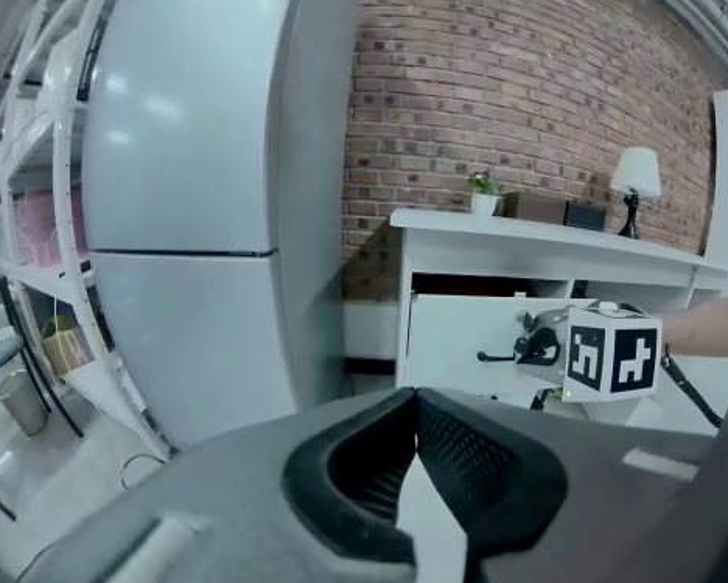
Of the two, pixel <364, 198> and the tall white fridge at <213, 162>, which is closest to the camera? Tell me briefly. Closer: the tall white fridge at <213, 162>
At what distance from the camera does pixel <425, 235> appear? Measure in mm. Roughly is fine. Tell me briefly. About 350 mm from the camera.
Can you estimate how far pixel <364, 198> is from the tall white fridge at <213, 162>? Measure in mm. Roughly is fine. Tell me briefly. It's about 634 mm.
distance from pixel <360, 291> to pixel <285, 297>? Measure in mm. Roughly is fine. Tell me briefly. I'd say 592 mm.
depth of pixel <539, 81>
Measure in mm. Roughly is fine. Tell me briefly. Maybe 566 mm.
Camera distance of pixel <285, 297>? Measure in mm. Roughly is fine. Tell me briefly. Roughly 419 mm.
